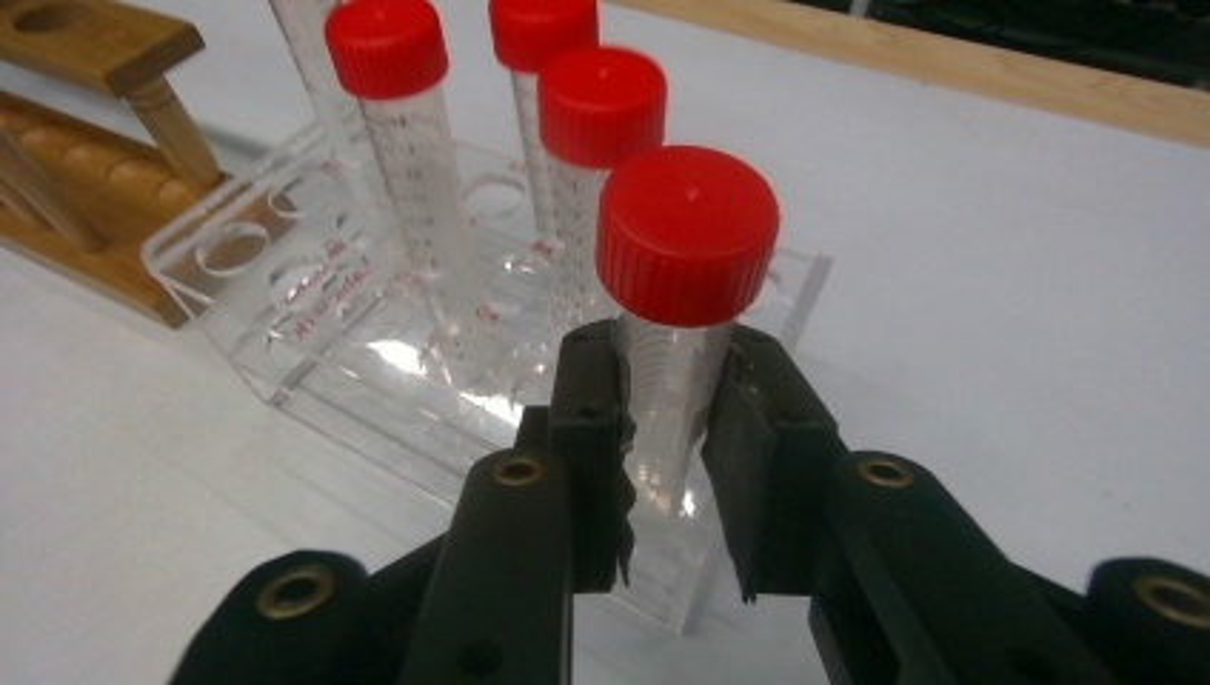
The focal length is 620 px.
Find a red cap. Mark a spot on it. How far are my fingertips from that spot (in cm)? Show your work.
Where the fingertips would meet: at (652, 378), depth: about 11.2 cm
Red cap: at (686, 235), depth: about 5.5 cm
Ahead = object depth - fingertip depth = 5.5 - 11.2 = -5.7 cm
Right of the fingertips: about -0.2 cm
Down from the fingertips: about -1.6 cm
Straight-line distance = sqrt(ahead^2 + right^2 + down^2) = sqrt((-5.7)^2 + (-0.2)^2 + (-1.6)^2) = 5.9 cm
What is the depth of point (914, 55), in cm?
37.6
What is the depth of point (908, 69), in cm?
36.7
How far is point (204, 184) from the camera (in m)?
0.23
